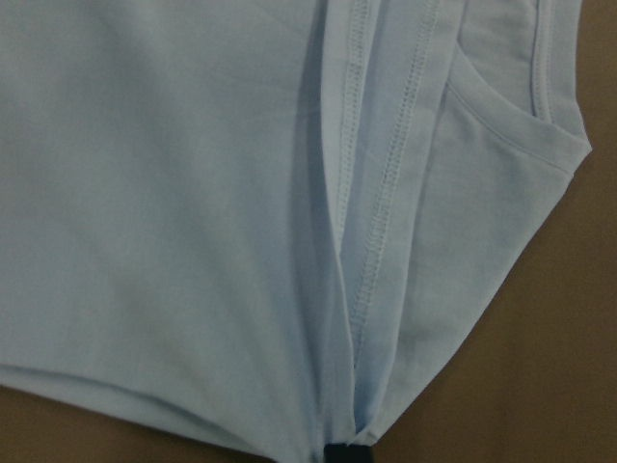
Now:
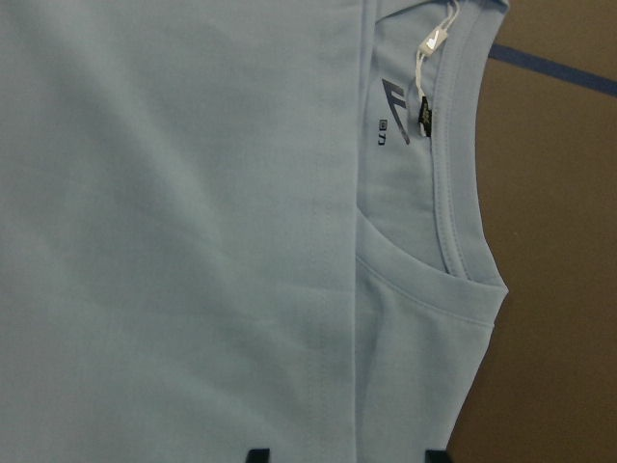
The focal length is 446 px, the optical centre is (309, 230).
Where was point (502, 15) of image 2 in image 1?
out of view
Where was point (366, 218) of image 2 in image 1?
[464, 54]
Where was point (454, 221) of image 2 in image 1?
[549, 75]
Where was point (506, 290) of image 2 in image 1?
[590, 148]
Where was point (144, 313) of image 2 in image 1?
[245, 92]
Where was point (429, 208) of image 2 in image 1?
[527, 58]
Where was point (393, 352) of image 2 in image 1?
[472, 178]
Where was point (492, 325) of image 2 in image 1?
[572, 174]
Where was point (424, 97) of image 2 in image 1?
out of view
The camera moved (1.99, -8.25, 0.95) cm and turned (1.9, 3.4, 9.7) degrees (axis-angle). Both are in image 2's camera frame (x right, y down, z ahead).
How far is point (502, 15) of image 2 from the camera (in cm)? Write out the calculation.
Match in image 1: out of view, so can't triangulate
Estimated depth ≈ 25.2 cm
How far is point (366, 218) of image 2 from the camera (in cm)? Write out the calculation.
Match in image 1: (464, 54)
Lens distortion: small
With the camera's turn undone = (464, 54) rotated by (-1.9, -3.4, -9.7) degrees = (404, 53)
Disparity in y = 53 − 218 = -165 px
Pixels from centre = 53 − 230 = -177 px
Depth = (focal length × move down − pixels from centre × move ahead) / disparity = (446 × (-8.25) − (-177) × 0.95) / (-165) = (-3679.5 − (-168.15)) / (-165) = -3511.35 / (-165) = 21.3 cm
